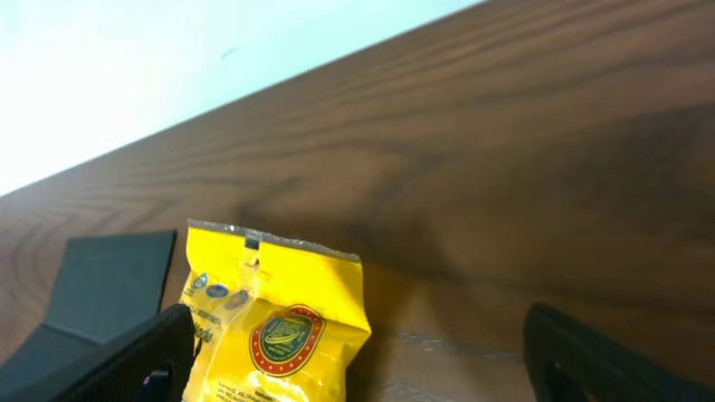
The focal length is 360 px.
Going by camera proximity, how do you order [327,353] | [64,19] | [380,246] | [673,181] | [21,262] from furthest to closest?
[21,262], [64,19], [380,246], [327,353], [673,181]

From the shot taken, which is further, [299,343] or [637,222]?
[299,343]

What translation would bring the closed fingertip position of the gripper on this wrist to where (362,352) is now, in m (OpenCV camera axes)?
(0.003, 0.022, 0.038)

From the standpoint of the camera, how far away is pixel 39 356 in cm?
29.0

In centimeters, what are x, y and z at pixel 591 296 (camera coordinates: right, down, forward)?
(6.4, 2.6, 9.8)

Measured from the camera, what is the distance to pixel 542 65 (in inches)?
4.89

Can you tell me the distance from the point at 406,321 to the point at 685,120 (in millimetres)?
100

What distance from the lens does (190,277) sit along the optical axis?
181 millimetres

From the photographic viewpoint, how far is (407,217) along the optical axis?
0.14 meters

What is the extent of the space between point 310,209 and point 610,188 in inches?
4.59

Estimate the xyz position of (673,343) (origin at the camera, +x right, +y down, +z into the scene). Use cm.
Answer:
(7.6, 3.4, 8.6)

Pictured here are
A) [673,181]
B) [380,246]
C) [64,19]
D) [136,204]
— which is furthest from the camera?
[136,204]

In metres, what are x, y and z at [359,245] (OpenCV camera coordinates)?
(0.002, 0.019, 0.148)

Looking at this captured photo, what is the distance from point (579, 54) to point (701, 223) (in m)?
0.06

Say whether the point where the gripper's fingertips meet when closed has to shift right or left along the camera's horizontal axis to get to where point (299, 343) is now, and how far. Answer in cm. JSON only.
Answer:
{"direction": "left", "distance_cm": 1.8}

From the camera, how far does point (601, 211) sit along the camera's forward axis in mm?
102

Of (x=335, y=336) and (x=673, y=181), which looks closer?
(x=673, y=181)

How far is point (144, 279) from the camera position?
24.4cm

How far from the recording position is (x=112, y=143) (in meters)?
0.40

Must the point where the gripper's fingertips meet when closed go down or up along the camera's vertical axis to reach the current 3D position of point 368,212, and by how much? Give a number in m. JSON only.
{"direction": "up", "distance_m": 0.029}

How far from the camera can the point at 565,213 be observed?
0.350 feet

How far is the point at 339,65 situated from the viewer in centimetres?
19.0

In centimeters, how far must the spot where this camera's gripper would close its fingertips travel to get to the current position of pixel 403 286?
4.1

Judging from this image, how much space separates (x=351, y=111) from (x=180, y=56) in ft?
0.48

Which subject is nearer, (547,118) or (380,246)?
(547,118)

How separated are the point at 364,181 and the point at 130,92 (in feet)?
0.82

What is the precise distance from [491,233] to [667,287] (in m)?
0.04
